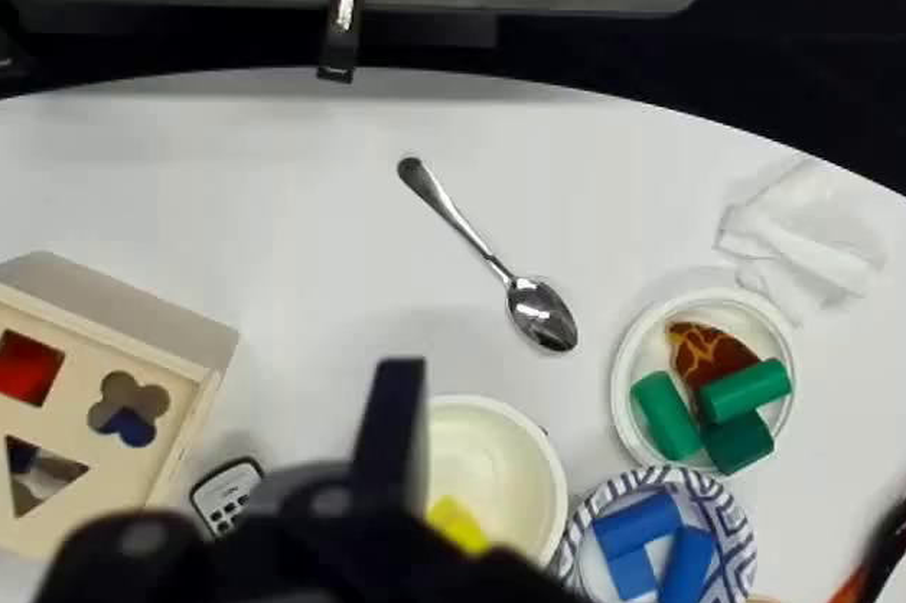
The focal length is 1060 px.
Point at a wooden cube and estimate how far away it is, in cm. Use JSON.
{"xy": [64, 407], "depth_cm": 58.2}
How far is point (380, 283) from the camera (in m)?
0.744
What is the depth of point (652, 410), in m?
0.790
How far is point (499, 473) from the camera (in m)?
0.769
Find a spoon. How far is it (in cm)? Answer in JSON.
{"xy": [538, 309], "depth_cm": 76.8}
